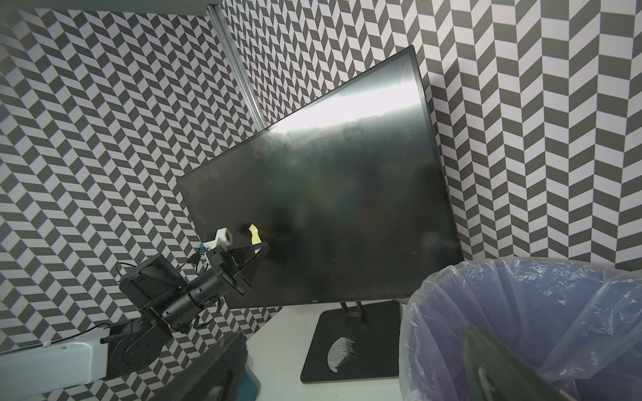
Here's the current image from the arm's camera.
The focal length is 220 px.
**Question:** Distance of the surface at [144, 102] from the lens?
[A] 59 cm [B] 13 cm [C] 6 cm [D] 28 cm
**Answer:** A

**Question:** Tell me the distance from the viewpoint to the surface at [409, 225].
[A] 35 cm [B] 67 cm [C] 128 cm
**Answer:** A

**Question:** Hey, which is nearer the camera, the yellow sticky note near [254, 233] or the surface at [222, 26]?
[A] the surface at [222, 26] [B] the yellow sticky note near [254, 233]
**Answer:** B

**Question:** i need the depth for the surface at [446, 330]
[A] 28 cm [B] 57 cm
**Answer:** A

